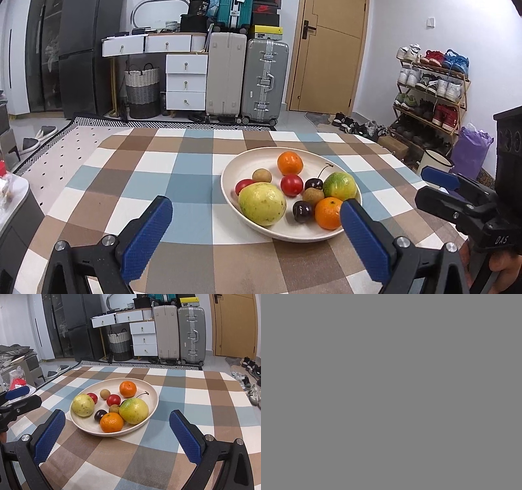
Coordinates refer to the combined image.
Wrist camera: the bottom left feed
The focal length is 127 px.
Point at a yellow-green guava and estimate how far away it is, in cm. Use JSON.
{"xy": [83, 405], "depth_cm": 28.6}
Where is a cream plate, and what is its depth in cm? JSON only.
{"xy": [154, 396], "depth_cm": 31.6}
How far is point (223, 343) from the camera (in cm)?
168.5
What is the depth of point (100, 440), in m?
0.241
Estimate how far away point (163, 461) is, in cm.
17.0
